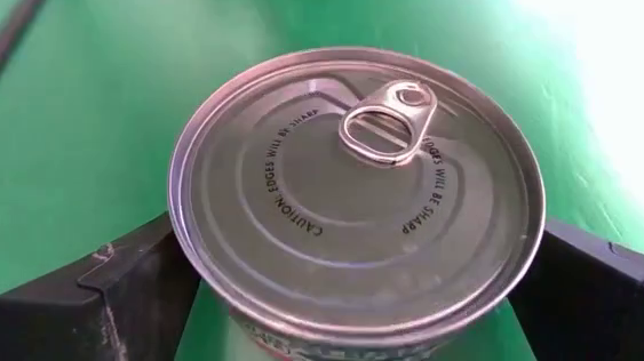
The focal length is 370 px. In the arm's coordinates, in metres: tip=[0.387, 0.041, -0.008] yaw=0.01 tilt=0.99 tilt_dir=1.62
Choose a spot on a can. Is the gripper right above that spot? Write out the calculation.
Can: at (357, 187)
Spot straight below the gripper: (355, 219)
Error right in the image ~ -0.001 m
Error up in the image ~ -0.007 m, after correcting for the viewing angle (in raw pixels, the point is above the landing spot)
Image right, in the arm's axes = (cos(yaw), sin(yaw)) = (cos(0.01), sin(0.01)) = (1.000, 0.010)
Image up, in the arm's axes = (-sin(yaw), cos(yaw)) = (-0.010, 1.000)
Move = error right * image right + error up * image up = -0.001 * (1.000, 0.010) + (-0.007) * (-0.010, 1.000) = (-0.001, -0.007) m
Target = tip + move = (0.387, 0.041) + (-0.001, -0.007) = (0.386, 0.034) m
Distance to move = sqrt((-0.001)**2 + (-0.007)**2) = 0.007 m
Lined up (within 0.02 m)? 0.007 < 0.02, so yes
